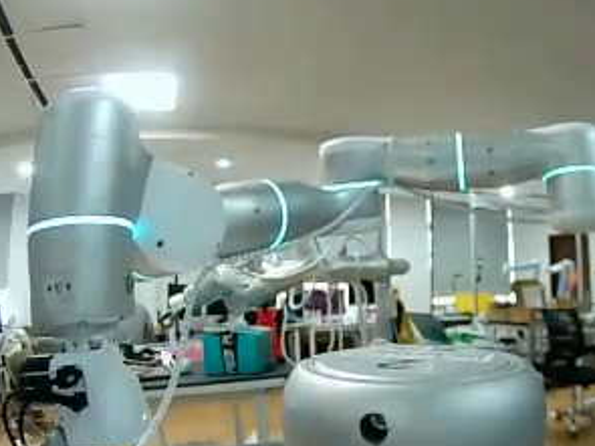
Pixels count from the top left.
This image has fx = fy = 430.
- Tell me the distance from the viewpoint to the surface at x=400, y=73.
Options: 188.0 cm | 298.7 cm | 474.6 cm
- 298.7 cm
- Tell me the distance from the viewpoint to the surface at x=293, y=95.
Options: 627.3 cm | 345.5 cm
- 345.5 cm
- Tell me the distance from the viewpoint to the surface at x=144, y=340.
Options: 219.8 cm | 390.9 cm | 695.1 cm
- 390.9 cm
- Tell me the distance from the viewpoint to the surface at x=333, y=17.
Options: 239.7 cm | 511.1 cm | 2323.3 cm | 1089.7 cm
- 239.7 cm
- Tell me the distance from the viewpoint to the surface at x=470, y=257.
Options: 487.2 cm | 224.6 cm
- 487.2 cm
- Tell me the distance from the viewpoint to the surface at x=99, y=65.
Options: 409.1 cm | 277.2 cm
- 277.2 cm
